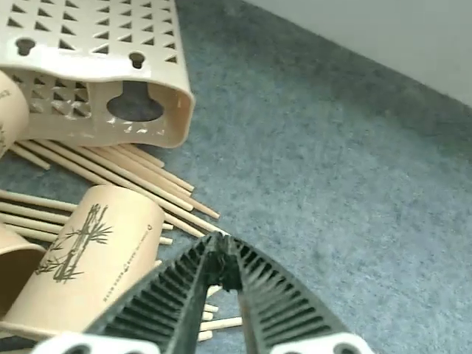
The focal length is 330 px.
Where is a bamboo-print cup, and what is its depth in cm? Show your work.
Position in the image: (88, 254)
Endpoints: (50, 335), (144, 196)
Size in the image = √((144 - 50)² + (335 - 196)²) = 168 px
Physical size ≈ 8.5 cm
Depth = focal length × physical size / size in the image = 330 × 8.5 / 168 = 16.7 cm
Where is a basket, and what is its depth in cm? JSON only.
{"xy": [96, 66], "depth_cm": 21.3}
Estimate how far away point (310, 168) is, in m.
0.336
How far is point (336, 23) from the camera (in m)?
0.437
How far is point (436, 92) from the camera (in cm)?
46.5
